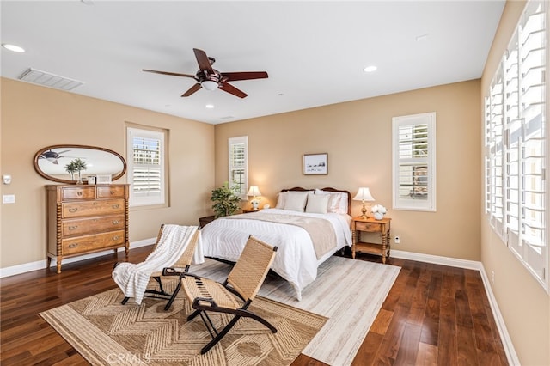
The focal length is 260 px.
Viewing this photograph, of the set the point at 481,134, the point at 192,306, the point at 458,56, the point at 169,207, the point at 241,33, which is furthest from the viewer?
the point at 169,207

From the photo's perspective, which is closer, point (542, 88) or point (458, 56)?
point (542, 88)

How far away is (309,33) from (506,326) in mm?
3300

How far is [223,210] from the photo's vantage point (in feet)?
21.1

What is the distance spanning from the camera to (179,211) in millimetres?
6387

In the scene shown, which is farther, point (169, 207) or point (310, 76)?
point (169, 207)

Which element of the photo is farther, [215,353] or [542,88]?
[215,353]

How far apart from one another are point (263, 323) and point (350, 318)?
0.94 meters

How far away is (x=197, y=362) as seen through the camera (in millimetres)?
2014

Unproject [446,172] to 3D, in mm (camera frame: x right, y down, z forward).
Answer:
(2796, -175, 4262)

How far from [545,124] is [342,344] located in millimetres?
2069

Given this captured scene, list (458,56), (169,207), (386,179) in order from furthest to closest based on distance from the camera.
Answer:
(169,207) > (386,179) > (458,56)

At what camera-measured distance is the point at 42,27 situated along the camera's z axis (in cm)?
265

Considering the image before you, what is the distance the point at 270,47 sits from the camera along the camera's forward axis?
307cm

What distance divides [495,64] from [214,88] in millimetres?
3145

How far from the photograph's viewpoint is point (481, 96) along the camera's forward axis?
390 cm

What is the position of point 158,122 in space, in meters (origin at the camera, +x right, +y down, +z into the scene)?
(-2.62, -1.37, 5.89)

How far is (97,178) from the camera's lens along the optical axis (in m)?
4.63

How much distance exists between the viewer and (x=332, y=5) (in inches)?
92.0

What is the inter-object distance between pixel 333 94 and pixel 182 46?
9.16 feet

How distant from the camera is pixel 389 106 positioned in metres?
4.76

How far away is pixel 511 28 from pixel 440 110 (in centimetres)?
235

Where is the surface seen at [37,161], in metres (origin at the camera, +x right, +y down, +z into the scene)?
(-3.78, -0.35, 4.16)
